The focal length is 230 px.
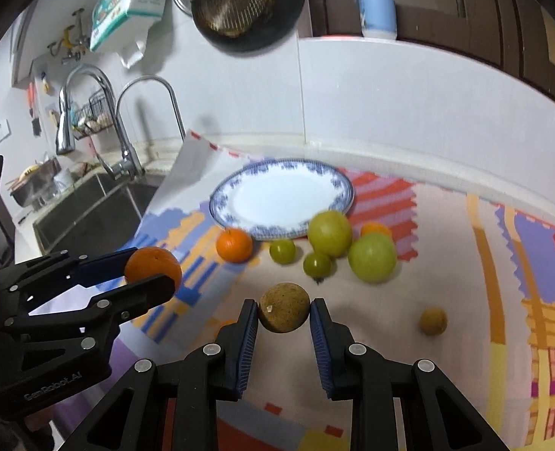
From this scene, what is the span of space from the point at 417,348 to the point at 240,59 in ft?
1.661

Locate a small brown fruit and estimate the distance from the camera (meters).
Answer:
(284,312), 0.105 meters

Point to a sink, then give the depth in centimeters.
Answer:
(87, 217), 47.9 centimeters

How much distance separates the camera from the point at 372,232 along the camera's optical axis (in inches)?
8.27

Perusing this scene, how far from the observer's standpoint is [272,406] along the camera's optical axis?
13.7 centimetres

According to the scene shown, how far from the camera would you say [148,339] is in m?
0.188

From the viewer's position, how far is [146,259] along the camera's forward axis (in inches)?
4.95

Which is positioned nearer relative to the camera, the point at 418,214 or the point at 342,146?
the point at 418,214

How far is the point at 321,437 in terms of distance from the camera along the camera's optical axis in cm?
11.2

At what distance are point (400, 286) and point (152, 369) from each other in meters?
0.225

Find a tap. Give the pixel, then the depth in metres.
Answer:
(173, 100), 0.367 metres

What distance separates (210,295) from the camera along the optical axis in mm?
229

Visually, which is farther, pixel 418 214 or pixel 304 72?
pixel 304 72

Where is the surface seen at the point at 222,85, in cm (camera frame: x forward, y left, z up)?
(41.1, 11.4, 29.0)

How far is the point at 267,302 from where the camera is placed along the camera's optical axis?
10.9 cm

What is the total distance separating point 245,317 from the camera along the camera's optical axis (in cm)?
9.4

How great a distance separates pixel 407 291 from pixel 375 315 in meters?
0.047

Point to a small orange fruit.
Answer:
(376, 229)

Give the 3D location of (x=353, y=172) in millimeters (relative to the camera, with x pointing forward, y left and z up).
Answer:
(387, -133, 94)

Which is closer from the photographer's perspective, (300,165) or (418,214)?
(418,214)

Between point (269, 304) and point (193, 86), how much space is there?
1.705 ft
